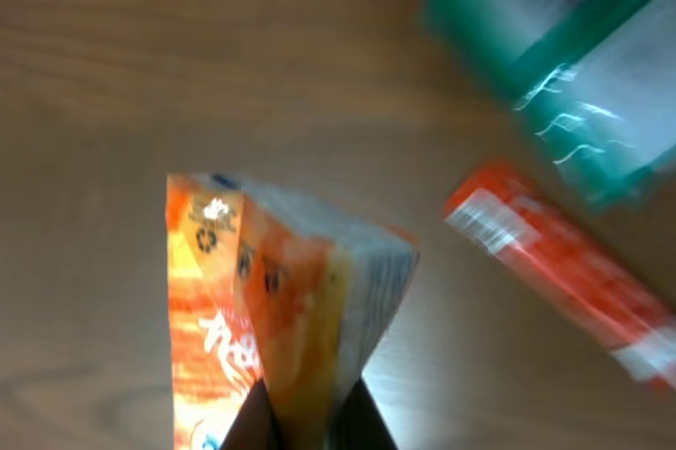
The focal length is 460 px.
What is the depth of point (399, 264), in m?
0.08
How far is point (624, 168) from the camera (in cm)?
22.0
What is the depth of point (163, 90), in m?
0.28
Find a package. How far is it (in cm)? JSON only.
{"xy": [499, 212], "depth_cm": 24.8}
